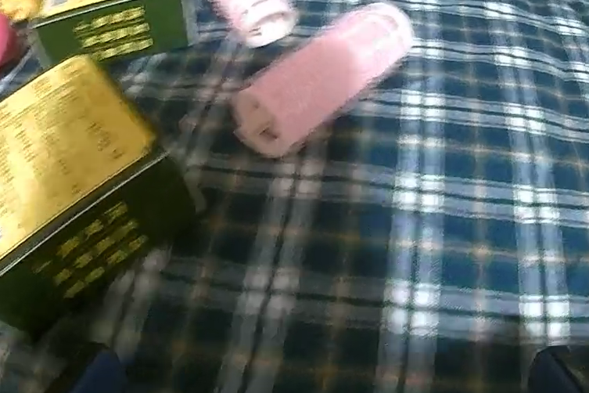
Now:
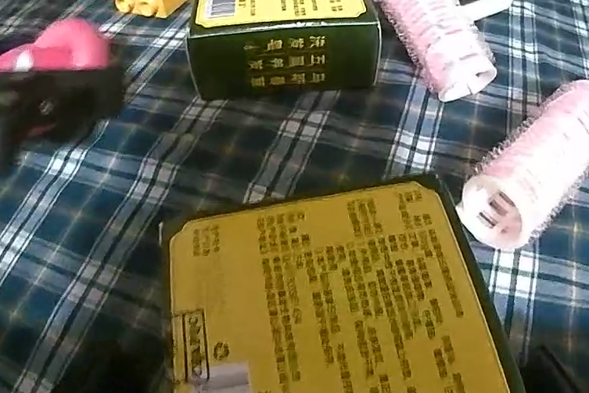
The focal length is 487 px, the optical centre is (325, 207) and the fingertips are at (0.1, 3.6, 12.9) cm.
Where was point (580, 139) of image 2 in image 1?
[351, 55]
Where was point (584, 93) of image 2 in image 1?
[364, 16]
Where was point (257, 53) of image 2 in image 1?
[89, 31]
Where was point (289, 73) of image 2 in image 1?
[118, 44]
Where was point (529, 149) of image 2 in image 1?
[284, 66]
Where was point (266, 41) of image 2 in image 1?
[94, 20]
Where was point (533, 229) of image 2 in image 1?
[302, 137]
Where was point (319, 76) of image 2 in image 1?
[144, 43]
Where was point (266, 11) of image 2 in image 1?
out of view
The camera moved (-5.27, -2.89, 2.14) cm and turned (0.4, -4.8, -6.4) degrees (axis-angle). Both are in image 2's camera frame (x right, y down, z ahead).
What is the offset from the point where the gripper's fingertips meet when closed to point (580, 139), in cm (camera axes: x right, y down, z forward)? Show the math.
Match in image 1: (351, 55)
Lens distortion: too large to triangulate
Depth by eye ≈ 13.5 cm
Right of the camera ≈ 7.9 cm
Down from the camera ≈ -2.1 cm
Offset = (right, down, depth) - fingertips = (7.9, -2.1, 13.5) - (0.1, 3.6, 12.9) = (7.8, -5.7, 0.6) cm
If I closed now, would that point be between the fingertips? no
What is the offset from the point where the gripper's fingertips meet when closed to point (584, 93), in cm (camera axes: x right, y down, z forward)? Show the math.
Match in image 1: (364, 16)
Lens distortion: too large to triangulate
Depth by eye ≈ 14.6 cm
Right of the camera ≈ 8.8 cm
Down from the camera ≈ -3.9 cm
Offset = (right, down, depth) - fingertips = (8.8, -3.9, 14.6) - (0.1, 3.6, 12.9) = (8.7, -7.5, 1.7) cm
If I closed now, would that point be between the fingertips? no
